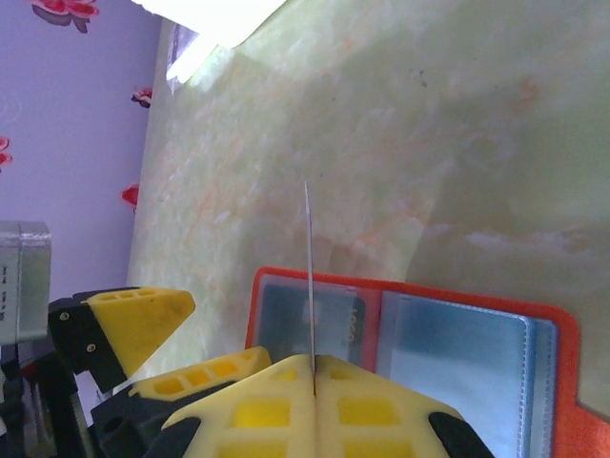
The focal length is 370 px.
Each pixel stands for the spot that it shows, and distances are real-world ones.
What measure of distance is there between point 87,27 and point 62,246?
1.177 ft

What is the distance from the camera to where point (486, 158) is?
0.150 m

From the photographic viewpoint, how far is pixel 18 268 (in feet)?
0.437

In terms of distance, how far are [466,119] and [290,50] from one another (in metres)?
0.167

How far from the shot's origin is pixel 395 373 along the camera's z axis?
0.159m

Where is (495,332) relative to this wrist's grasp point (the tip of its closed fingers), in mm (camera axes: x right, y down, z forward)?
(65, 0, 39)

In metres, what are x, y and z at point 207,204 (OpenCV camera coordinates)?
(-0.097, -0.024, 0.359)

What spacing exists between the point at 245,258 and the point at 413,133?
163 mm

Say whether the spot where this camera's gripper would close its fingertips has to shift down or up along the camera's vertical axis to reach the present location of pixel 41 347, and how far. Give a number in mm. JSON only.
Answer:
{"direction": "down", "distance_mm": 21}

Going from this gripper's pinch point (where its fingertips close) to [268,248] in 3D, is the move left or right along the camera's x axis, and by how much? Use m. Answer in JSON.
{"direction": "left", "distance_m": 0.030}

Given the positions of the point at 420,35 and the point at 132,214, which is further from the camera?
the point at 132,214

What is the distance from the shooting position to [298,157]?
0.252 metres

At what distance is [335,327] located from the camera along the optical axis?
18.3cm

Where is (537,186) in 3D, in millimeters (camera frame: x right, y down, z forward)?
(84, -16, 134)

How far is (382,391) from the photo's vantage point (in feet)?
0.237

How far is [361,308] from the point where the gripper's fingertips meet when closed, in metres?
0.084

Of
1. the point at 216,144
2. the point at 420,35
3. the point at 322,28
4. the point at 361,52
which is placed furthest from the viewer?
the point at 216,144

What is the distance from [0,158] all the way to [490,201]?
657 mm

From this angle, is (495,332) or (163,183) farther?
(163,183)

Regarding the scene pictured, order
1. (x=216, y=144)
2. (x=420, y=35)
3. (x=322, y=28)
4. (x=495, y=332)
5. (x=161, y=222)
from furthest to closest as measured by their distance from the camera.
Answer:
(x=161, y=222) > (x=216, y=144) > (x=322, y=28) > (x=420, y=35) > (x=495, y=332)

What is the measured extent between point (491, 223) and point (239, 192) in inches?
8.36

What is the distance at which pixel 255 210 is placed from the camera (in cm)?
28.7

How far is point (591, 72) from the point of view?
4.94 inches

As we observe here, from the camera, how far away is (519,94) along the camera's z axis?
0.143 meters

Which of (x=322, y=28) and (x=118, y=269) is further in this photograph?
(x=118, y=269)

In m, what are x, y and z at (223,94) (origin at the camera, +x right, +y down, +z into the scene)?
(-0.083, -0.132, 0.363)

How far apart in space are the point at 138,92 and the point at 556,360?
710mm
